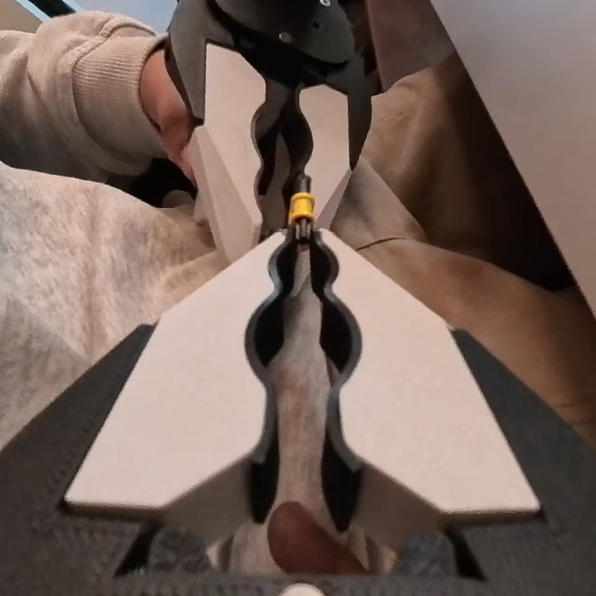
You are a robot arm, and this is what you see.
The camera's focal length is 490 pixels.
* **depth difference (the spot at (152, 140) farther than the spot at (299, 238)):** 15 cm
* **depth difference (the spot at (483, 177) farther than the spot at (489, 375)):** 17 cm
* **depth difference (the spot at (27, 127) farther than the spot at (154, 102)):** 5 cm
* **camera-to-spot at (425, 403) distance:** 8 cm
